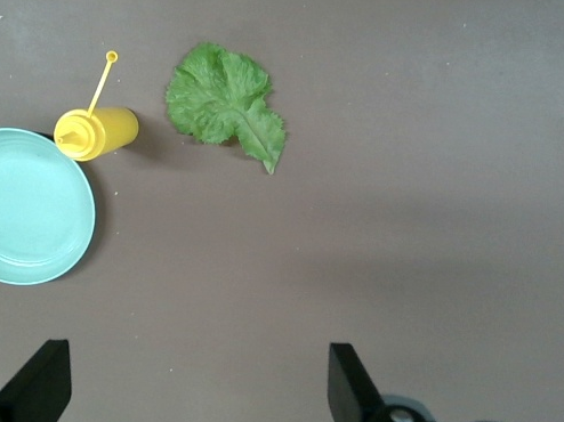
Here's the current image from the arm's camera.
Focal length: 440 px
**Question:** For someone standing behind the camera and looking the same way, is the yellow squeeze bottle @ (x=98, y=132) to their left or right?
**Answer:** left

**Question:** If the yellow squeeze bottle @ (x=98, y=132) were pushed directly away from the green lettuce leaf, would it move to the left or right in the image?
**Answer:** left

